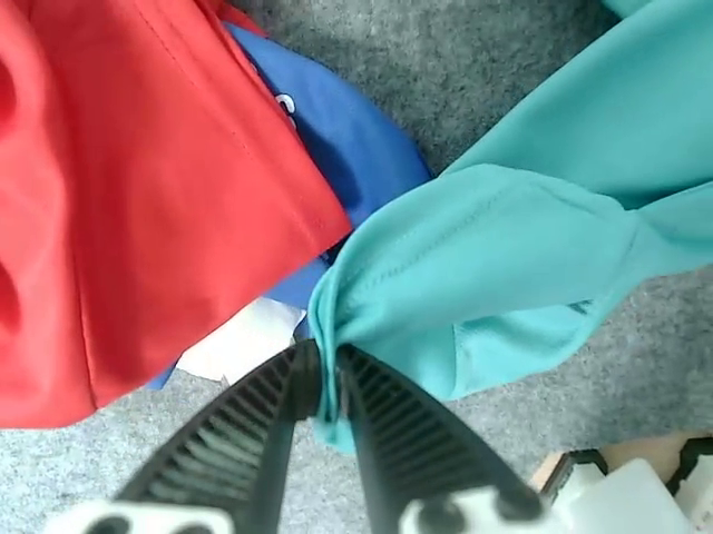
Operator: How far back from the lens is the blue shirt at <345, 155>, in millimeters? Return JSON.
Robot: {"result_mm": 180}
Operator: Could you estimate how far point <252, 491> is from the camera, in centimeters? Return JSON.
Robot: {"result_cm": 8.0}
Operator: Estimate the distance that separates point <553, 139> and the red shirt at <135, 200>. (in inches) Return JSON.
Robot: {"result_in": 5.3}
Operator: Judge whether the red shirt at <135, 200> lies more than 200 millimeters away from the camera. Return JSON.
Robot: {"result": false}
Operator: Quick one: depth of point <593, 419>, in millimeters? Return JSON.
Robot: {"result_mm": 235}
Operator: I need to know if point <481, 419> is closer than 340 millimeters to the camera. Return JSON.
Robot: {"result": true}
